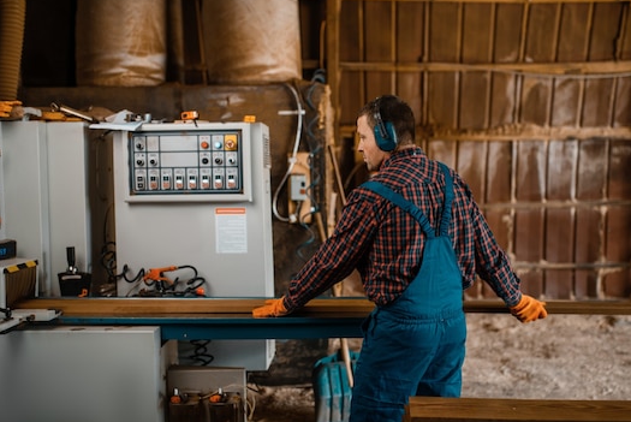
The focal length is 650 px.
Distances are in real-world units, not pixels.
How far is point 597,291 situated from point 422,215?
15.4 ft

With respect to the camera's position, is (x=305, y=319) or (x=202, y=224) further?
(x=202, y=224)

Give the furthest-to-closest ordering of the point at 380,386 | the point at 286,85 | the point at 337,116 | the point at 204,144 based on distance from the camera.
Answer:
1. the point at 337,116
2. the point at 286,85
3. the point at 204,144
4. the point at 380,386

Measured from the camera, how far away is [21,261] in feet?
9.58

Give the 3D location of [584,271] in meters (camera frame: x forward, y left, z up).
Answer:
(6.27, -2.64, -0.59)

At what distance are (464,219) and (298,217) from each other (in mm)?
2029

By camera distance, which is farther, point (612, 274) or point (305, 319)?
point (612, 274)

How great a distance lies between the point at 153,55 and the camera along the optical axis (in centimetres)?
444

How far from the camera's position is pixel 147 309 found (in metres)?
2.79

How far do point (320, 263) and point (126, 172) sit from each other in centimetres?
126

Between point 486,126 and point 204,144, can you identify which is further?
point 486,126

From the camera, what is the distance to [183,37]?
17.6 ft

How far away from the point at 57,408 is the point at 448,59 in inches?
174

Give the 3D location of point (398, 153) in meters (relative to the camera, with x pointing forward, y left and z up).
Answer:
(2.45, -0.31, 0.22)

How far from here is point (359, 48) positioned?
5738mm

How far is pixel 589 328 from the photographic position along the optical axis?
19.1 feet

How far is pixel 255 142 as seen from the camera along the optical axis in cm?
319

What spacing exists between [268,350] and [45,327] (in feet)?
3.56

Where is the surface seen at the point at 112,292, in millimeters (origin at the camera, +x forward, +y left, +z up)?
(3317, 1031, -416)

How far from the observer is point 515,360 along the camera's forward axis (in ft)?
16.8

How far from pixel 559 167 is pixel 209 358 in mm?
4197

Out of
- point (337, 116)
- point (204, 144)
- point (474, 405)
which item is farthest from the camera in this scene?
point (337, 116)

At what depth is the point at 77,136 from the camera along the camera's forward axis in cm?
310
